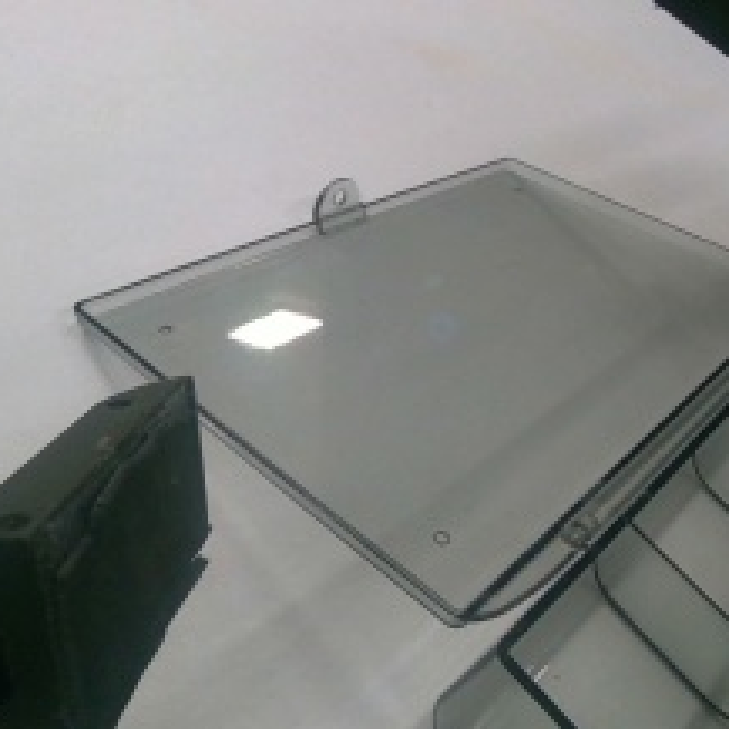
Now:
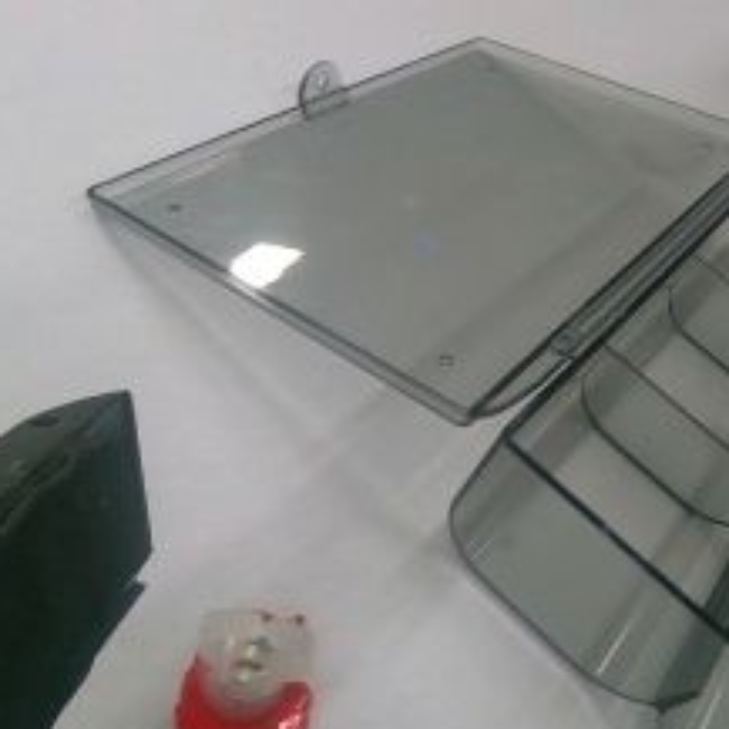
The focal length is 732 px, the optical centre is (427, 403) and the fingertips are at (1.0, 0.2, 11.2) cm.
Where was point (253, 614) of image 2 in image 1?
out of view
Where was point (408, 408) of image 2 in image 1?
[394, 588]
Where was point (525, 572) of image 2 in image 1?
out of view
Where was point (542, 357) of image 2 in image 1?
[550, 547]
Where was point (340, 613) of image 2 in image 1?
out of view
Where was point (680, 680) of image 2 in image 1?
out of view
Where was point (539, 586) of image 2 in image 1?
out of view
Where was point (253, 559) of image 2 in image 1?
out of view
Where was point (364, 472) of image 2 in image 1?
[343, 647]
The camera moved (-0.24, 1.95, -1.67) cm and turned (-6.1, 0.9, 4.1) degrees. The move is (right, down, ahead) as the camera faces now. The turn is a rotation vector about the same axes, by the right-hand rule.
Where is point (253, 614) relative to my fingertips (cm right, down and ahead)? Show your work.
Same point in image 1: out of view, so can't triangulate
Estimated depth: about 14.4 cm
Right of the camera = (x - centre x) * depth / focal length = (253 - 427) * 14.4 / 732 = -3.4 cm
Down from the camera = (y - centre y) * depth / focal length = (614 - 403) * 14.4 / 732 = 4.2 cm
Offset = (right, down, depth) - fingertips = (-3.4, 4.2, 14.4) - (1.0, 0.2, 11.2) = (-4.4, 4.0, 3.2) cm
Between the fingers? no
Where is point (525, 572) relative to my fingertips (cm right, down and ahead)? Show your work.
Same point in image 1: out of view, so can't triangulate
Estimated depth: about 15.8 cm
Right of the camera = (x - centre x) * depth / focal length = (525 - 427) * 15.8 / 732 = 2.1 cm
Down from the camera = (y - centre y) * depth / focal length = (572 - 403) * 15.8 / 732 = 3.6 cm
Offset = (right, down, depth) - fingertips = (2.1, 3.6, 15.8) - (1.0, 0.2, 11.2) = (1.1, 3.4, 4.6) cm
Between the fingers? no
